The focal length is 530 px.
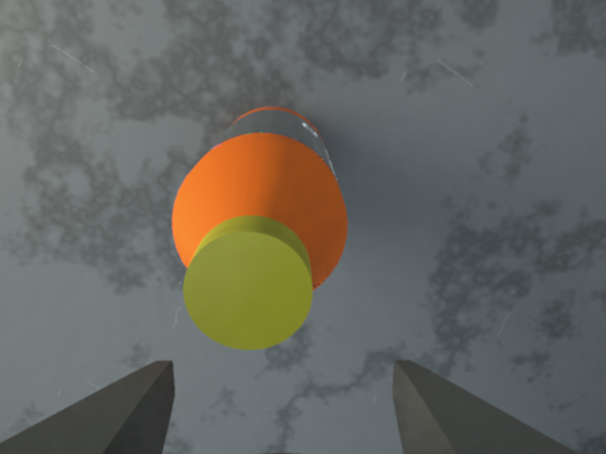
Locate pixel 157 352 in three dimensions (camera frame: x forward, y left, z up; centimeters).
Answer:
(31.2, 8.5, -7.3)

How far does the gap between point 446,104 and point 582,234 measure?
0.352 ft

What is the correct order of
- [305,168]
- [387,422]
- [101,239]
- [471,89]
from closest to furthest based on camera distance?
1. [305,168]
2. [471,89]
3. [101,239]
4. [387,422]

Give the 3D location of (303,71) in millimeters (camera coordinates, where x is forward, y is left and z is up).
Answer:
(265, 0, 77)

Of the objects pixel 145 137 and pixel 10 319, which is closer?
pixel 145 137

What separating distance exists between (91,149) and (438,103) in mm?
180

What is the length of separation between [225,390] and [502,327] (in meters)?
0.168

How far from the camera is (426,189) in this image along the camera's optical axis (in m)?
0.285

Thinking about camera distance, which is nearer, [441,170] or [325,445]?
[441,170]

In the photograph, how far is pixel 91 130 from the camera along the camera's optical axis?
27.2cm

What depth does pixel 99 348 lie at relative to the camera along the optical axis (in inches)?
12.22

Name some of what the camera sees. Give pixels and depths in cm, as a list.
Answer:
- bottle (255, 253): 12.1 cm

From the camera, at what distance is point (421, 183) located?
28.4 centimetres

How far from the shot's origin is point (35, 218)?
0.286 metres

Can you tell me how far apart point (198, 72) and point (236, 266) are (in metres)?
0.171

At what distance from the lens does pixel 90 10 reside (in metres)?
0.255

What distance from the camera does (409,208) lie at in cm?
28.8

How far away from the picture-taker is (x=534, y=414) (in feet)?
1.083
